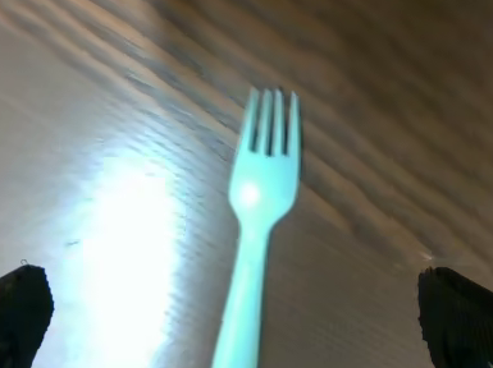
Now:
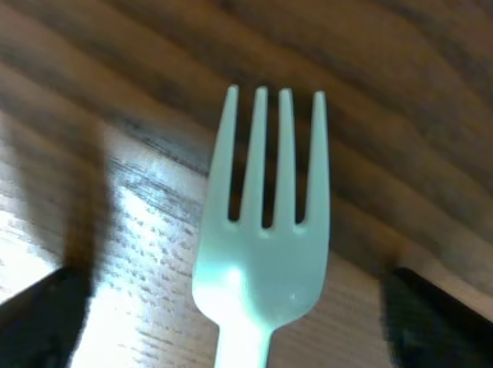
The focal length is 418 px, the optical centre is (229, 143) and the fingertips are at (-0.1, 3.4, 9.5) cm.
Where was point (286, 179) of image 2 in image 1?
[277, 133]
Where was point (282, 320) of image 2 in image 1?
[275, 216]
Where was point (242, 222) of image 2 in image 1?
[255, 152]
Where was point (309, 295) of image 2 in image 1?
[289, 198]
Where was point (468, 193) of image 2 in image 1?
[373, 153]
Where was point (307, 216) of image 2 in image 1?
[288, 152]
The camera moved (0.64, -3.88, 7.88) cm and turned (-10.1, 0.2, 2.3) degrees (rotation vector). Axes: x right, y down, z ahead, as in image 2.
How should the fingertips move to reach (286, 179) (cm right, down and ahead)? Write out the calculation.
Match in image 1: (277, 133)
Lens distortion: small
Corrected for the turn = (277, 133) rotated by (10.1, -0.2, -2.3) degrees = (275, 56)
Shift in y = 56 - 179 = -123 px
Pixels from centre = 56 - 143 = -87 px
Depth = (focal length * move down - pixels from centre * move ahead) / shift = (418 * (-3.88) - (-87) * 7.88) / (-123) = (-1621.84 - (-685.56)) / (-123) = -936.28 / (-123) = 7.6 cm
Right of the camera = (x - centre x) * depth / focal length = (286 - 229) * 7.6 / 418 = 1.0 cm
Down from the camera = (y - centre y) * depth / focal length = (179 - 143) * 7.6 / 418 = 0.7 cm
From the fingertips = (right, down, depth) - fingertips = (1.0, 0.7, 7.6) - (-0.1, 3.4, 9.5) = (1.1, -2.7, -1.9) cm
If I closed now, would that point be between the fingertips? no
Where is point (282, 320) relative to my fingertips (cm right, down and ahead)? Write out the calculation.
Match in image 1: (275, 216)
Lens distortion: small
Corrected for the turn = (275, 216) rotated by (10.1, -0.2, -2.3) degrees = (274, 140)
Shift in y = 140 - 320 = -180 px
Pixels from centre = 140 - 143 = -3 px
Depth = (focal length * move down - pixels from centre * move ahead) / shift = (418 * (-3.88) - (-3) * 7.88) / (-180) = (-1621.84 - (-23.64)) / (-180) = -1598.2 / (-180) = 8.9 cm
Right of the camera = (x - centre x) * depth / focal length = (282 - 229) * 8.9 / 418 = 1.1 cm
Down from the camera = (y - centre y) * depth / focal length = (320 - 143) * 8.9 / 418 = 3.8 cm
From the fingertips = (right, down, depth) - fingertips = (1.1, 3.8, 8.9) - (-0.1, 3.4, 9.5) = (1.2, 0.4, -0.6) cm
If I closed now, would that point be between the fingertips? yes
